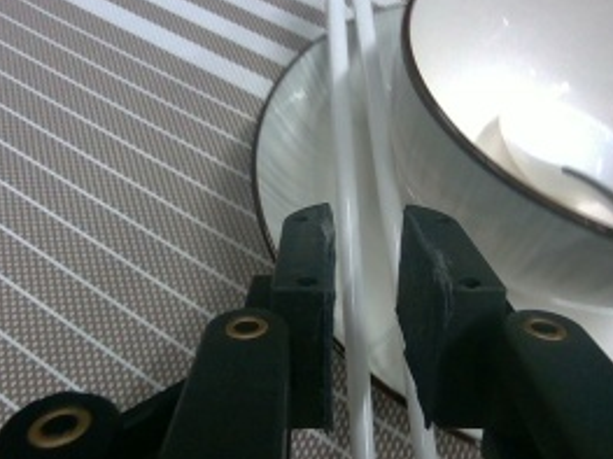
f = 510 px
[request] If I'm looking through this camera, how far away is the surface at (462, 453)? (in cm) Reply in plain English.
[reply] 13.8 cm or so.
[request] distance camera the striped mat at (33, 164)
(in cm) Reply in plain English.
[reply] Looks like 18.5 cm.
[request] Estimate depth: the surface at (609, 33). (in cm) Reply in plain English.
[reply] Roughly 15.9 cm from the viewpoint.
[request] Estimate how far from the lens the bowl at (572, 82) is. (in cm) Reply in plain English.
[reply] 16.6 cm from the camera.
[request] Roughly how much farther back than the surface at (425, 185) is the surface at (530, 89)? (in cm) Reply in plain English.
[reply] My estimate is 4.4 cm.
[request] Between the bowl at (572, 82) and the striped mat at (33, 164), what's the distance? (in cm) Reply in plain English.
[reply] Looks like 19.0 cm.
